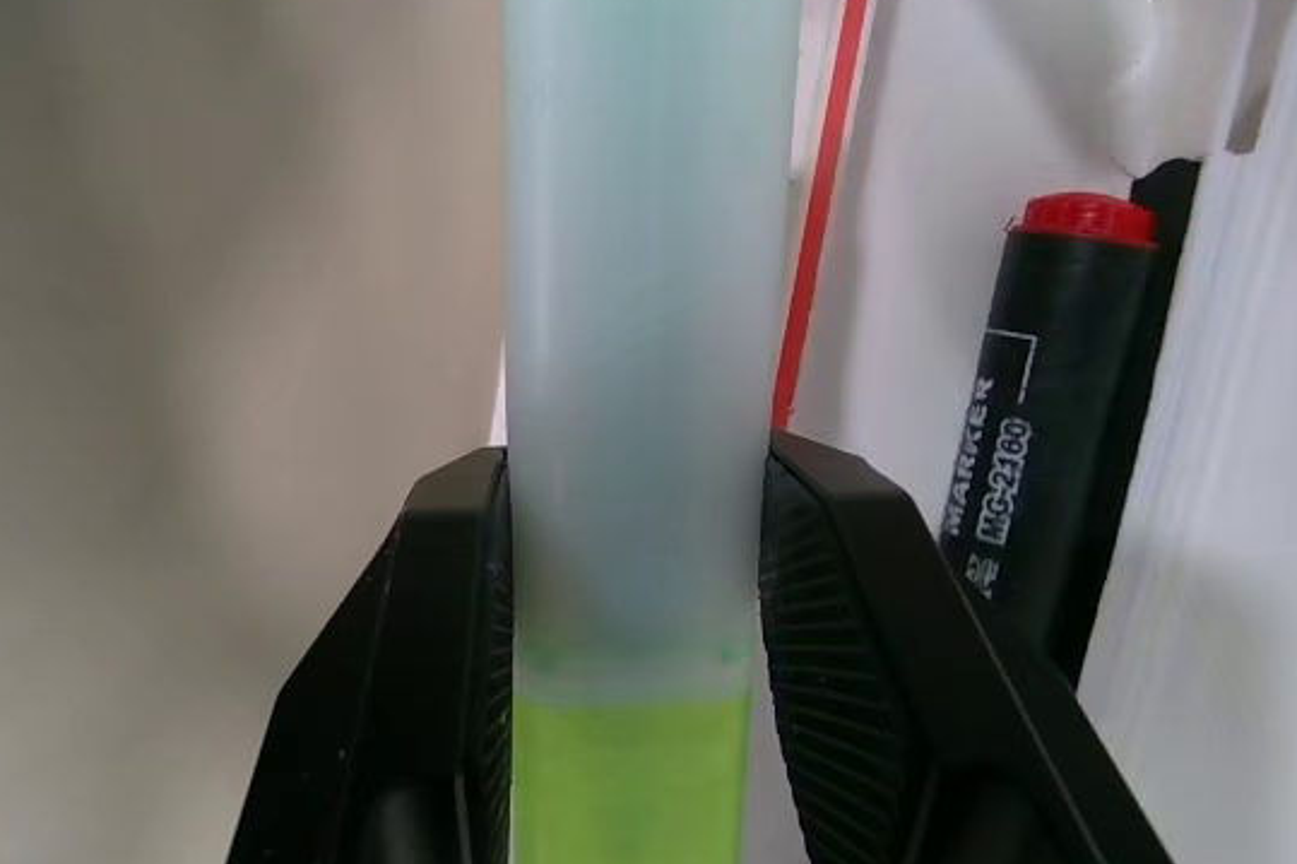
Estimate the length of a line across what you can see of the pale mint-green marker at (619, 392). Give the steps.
Actual size ≈ 2.3 cm
Opposite edges: (508, 392), (768, 392)
Size in the image = 768 - 508 = 260 px
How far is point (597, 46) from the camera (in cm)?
7.8
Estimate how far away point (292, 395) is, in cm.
14.9
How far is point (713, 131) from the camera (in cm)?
8.0
